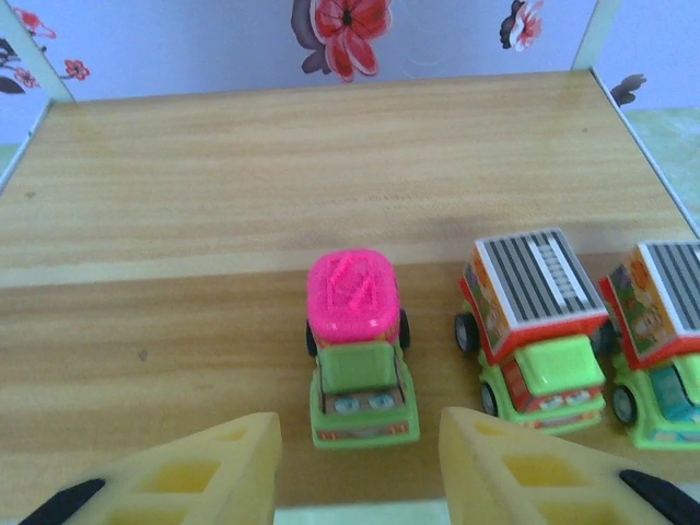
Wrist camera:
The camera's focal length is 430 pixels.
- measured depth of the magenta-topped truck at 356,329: 11.0 cm
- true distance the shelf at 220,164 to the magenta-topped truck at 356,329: 12.2 cm
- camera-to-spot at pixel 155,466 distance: 6.9 cm
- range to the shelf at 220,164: 19.5 cm
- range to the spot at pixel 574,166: 18.6 cm
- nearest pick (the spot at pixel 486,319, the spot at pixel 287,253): the spot at pixel 486,319
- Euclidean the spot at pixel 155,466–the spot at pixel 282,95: 19.6 cm
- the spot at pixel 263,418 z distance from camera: 8.6 cm
